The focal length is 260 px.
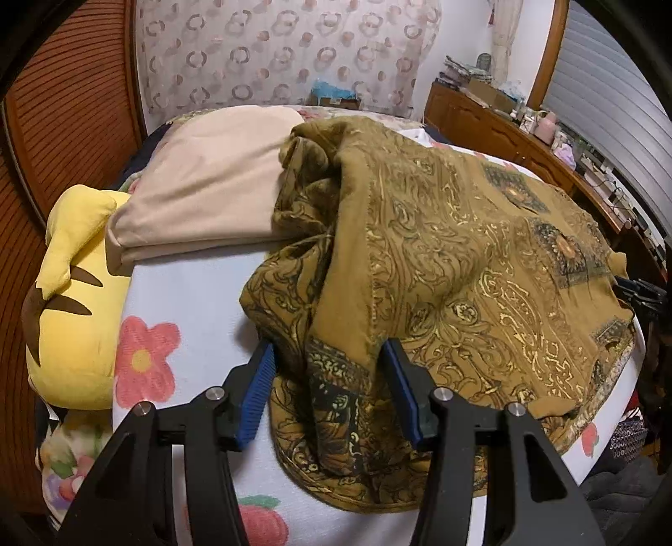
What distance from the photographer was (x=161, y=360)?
108 mm

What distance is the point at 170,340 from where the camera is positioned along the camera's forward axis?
0.116 m

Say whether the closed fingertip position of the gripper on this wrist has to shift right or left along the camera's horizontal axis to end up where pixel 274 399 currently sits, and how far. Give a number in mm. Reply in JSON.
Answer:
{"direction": "left", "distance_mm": 24}

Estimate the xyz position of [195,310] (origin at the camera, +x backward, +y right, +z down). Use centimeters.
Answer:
(-12.9, -7.3, 1.6)

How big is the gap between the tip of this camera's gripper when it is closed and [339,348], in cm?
3.7

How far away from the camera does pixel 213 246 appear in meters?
0.153

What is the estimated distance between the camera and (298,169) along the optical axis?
0.156m

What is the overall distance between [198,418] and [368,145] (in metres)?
0.169

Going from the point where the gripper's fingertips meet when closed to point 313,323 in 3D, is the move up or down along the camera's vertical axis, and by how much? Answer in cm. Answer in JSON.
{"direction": "up", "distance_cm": 1.9}

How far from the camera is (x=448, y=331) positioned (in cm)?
12.9

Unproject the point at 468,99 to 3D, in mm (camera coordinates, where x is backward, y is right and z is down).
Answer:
(-1332, 1014, -1325)

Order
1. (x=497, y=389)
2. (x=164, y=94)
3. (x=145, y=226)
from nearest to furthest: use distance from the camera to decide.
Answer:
(x=497, y=389)
(x=145, y=226)
(x=164, y=94)

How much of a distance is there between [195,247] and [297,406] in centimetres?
11.3

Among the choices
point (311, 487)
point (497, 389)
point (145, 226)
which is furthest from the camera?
point (145, 226)

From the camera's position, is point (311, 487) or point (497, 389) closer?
point (311, 487)

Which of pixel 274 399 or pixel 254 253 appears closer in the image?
pixel 274 399

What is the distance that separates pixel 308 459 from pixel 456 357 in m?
0.088

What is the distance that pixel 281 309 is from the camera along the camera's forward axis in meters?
0.106

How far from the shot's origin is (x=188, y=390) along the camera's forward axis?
0.103 metres

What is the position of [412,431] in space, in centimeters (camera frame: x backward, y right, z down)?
(-6.5, 2.5, 4.4)

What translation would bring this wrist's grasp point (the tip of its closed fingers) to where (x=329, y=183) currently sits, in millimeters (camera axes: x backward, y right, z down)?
(-14, 1, -92)

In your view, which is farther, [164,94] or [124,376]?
[164,94]

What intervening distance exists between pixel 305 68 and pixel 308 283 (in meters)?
2.040

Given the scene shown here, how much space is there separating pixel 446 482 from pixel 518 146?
174.0cm

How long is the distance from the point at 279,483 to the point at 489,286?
6.85 inches

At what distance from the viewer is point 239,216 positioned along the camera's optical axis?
0.153 metres

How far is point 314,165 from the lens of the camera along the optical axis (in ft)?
0.508
